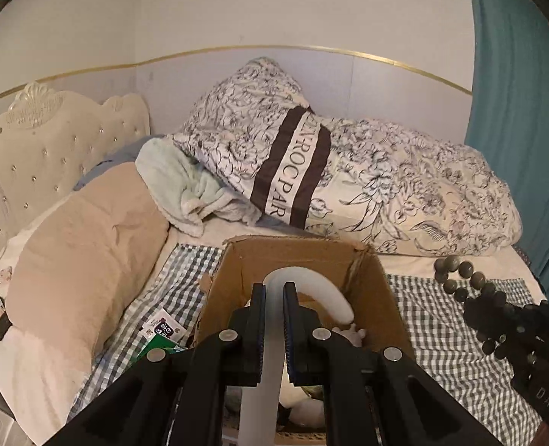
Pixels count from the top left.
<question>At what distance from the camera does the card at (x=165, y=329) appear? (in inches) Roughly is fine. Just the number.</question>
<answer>13</answer>
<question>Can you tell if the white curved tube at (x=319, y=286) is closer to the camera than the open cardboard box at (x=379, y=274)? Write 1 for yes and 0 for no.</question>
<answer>1</answer>
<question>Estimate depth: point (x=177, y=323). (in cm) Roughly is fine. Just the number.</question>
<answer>36</answer>
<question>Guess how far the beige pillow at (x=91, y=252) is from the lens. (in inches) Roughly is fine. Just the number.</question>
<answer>14</answer>
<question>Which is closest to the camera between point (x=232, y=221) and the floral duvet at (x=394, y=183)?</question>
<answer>floral duvet at (x=394, y=183)</answer>
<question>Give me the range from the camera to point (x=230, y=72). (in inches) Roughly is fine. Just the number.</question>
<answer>43</answer>
